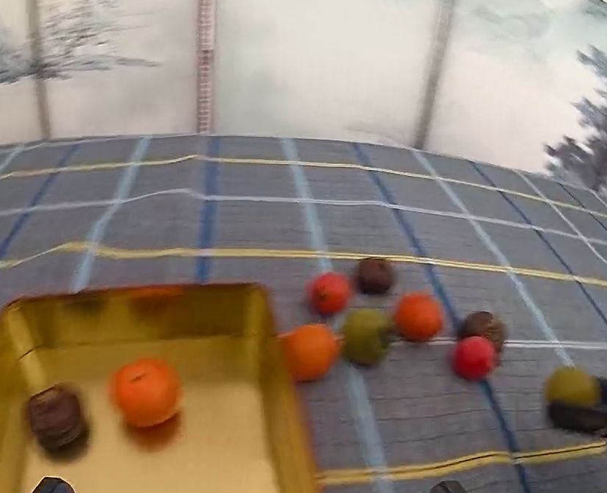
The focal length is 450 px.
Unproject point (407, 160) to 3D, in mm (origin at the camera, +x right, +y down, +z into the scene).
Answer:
(160, -137, 679)

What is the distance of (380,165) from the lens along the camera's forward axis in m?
0.639

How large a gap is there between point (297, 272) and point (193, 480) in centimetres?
20.9

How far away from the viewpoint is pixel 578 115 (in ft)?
3.086

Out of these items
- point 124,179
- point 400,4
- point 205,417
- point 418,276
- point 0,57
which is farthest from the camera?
point 0,57

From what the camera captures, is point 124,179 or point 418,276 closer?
point 418,276

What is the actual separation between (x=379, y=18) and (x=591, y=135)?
581 millimetres

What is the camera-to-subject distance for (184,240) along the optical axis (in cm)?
41.0

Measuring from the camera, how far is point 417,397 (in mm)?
290

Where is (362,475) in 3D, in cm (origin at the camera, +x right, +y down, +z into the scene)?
(3.7, 12.9, 23.4)

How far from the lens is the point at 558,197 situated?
70.4 centimetres

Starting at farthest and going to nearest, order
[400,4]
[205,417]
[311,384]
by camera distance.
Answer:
[400,4] → [311,384] → [205,417]

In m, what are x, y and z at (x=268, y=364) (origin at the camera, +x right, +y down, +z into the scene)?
(-0.021, 0.072, 0.271)

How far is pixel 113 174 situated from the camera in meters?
0.525

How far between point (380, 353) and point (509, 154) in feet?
3.042

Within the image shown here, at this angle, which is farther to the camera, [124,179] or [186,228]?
[124,179]

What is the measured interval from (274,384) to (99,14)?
1.002m

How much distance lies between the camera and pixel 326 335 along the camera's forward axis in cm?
28.7

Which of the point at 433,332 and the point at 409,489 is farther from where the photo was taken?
the point at 433,332

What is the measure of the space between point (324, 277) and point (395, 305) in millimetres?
70

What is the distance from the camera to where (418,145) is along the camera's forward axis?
1.066 m

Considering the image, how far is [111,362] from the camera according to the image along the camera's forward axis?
277 millimetres

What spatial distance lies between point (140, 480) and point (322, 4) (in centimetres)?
92.4
